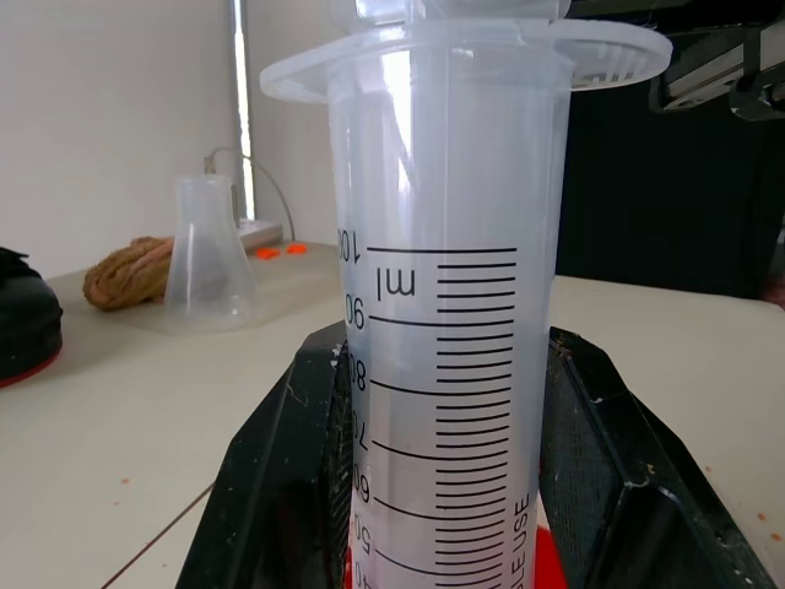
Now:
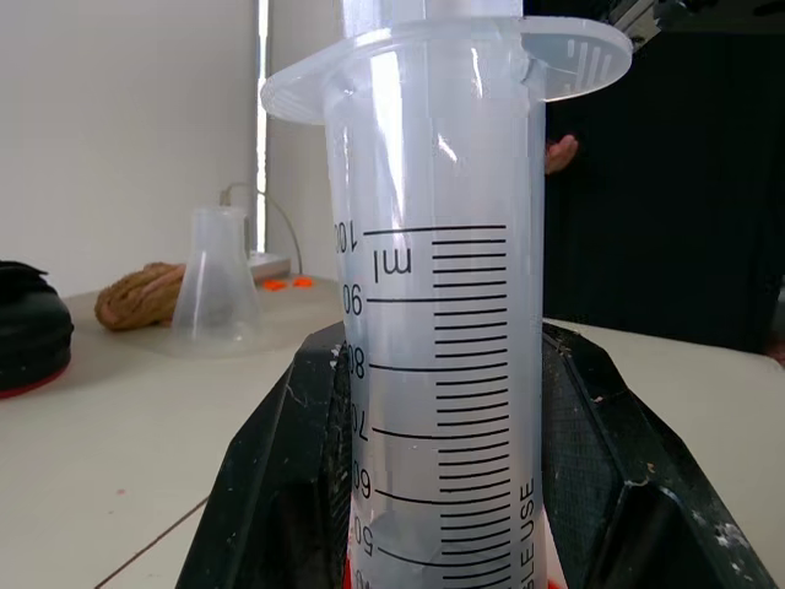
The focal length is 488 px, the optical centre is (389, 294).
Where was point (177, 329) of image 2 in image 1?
[170, 305]
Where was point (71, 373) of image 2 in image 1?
[64, 358]
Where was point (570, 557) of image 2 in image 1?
on the gripper
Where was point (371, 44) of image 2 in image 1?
moved
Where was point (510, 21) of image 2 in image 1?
moved
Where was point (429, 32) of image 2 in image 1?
moved
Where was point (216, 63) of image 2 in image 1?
[188, 18]
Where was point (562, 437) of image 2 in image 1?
on the gripper
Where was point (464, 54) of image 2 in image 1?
moved
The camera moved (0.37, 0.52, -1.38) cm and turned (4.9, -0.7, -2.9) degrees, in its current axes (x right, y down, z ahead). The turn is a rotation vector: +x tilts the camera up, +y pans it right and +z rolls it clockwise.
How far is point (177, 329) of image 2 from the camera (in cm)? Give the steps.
Same point in image 1: (170, 305)
Lens distortion: small
Without the rotation = (170, 305) rotated by (-4.9, 0.7, 2.9) degrees = (175, 336)
Parallax in y = 336 − 329 = 7 px, too small to triangulate
Estimated depth ≈ 45.5 cm
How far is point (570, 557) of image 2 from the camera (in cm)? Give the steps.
Same point in image 1: it moves with the camera, so can't triangulate
Estimated depth ≈ 6.9 cm
